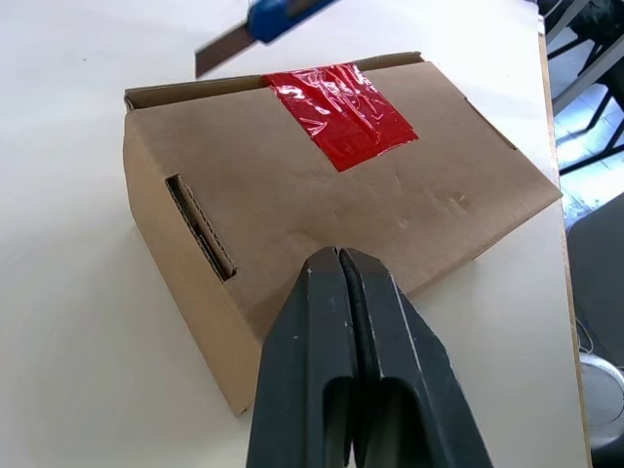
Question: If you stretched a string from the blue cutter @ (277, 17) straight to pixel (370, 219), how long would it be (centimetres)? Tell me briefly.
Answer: approx 6.5 centimeters

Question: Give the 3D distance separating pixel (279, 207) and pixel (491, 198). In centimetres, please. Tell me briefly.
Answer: Straight line: 8.1 centimeters.

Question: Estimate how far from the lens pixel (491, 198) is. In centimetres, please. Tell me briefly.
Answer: About 14.0 centimeters from the camera.

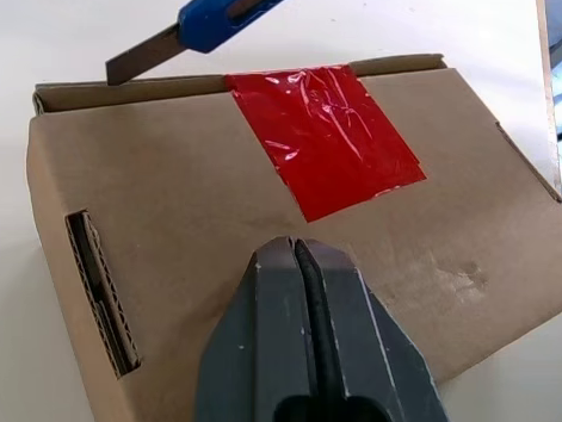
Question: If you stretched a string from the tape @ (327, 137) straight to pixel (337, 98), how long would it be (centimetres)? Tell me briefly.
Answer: approx 1.8 centimeters

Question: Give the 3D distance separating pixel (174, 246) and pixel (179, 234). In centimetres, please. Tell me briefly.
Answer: Straight line: 0.3 centimeters.

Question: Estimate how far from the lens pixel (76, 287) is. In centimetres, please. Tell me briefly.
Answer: About 9.6 centimeters from the camera.

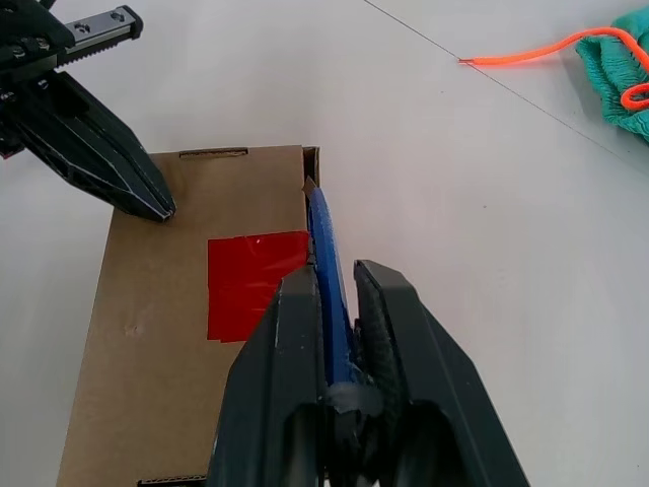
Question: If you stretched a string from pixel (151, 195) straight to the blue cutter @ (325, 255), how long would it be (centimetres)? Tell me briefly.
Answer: approx 9.0 centimeters

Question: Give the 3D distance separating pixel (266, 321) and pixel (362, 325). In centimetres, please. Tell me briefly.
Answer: Straight line: 2.0 centimeters.

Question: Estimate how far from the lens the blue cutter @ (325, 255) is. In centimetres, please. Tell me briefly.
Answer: About 9.4 centimeters from the camera.

